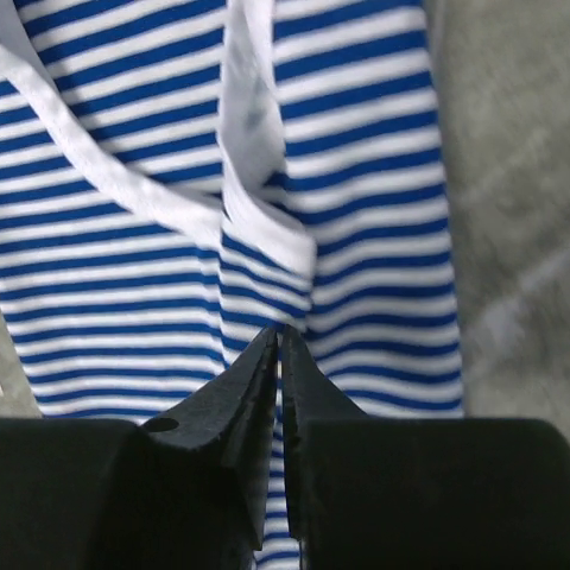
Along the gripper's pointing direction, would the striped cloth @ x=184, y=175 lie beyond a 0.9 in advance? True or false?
true
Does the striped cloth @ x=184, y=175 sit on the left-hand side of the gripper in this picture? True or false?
true
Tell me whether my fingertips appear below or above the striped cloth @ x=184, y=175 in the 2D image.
below
